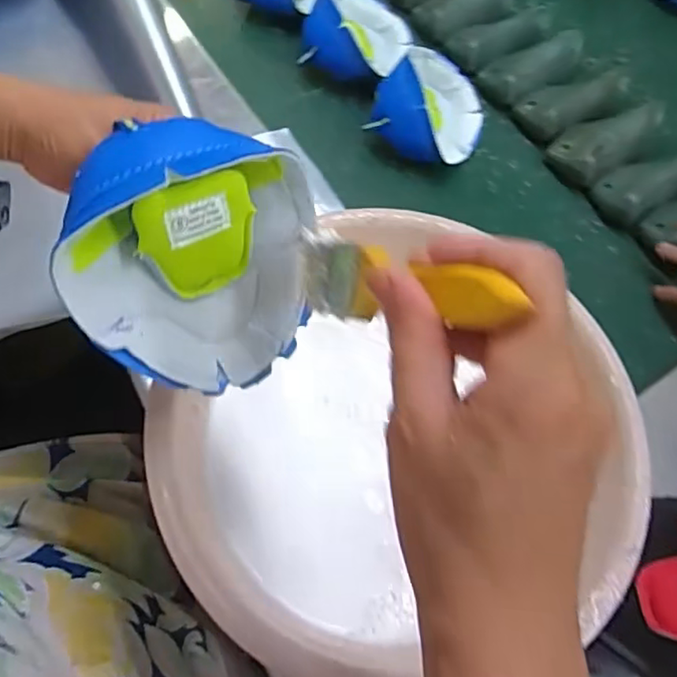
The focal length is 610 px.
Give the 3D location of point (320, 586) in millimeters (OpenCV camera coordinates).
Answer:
(-12, 163, 428)

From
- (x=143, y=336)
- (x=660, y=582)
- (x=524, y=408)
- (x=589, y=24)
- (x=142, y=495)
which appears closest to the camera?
(x=524, y=408)

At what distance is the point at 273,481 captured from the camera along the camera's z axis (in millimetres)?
462

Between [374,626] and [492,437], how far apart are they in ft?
0.916

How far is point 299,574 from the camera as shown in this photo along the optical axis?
432 mm

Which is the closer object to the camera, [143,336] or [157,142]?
[157,142]

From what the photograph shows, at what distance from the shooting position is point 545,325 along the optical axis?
0.185m

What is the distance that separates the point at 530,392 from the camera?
0.181 metres

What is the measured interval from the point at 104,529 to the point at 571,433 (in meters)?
0.417

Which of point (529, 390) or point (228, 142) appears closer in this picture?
point (529, 390)

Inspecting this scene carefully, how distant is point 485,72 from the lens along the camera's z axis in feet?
2.467

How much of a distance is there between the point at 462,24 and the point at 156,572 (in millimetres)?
737

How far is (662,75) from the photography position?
813mm

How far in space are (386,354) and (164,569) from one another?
256 mm

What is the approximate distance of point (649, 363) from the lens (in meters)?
0.624

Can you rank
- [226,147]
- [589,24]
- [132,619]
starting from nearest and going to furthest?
[226,147]
[132,619]
[589,24]

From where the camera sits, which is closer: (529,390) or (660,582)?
(529,390)

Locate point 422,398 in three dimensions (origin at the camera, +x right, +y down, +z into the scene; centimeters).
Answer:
(2.7, 1.9, 20.4)

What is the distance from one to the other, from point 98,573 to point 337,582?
0.158m

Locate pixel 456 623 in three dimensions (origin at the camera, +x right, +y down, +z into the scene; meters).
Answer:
(0.034, 0.081, 0.187)

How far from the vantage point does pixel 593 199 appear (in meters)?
0.688

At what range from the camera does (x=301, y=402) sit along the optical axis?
48.3cm

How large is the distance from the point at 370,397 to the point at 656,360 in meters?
0.324
